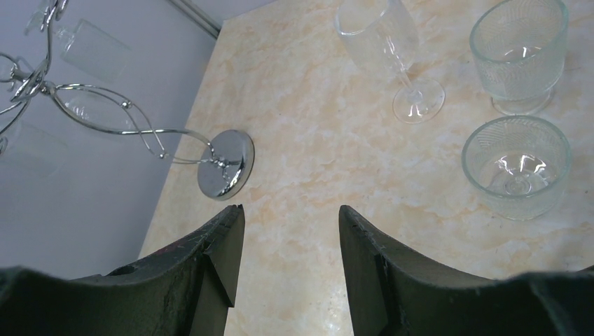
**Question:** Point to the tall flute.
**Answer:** x=392, y=42

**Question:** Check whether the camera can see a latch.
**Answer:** no

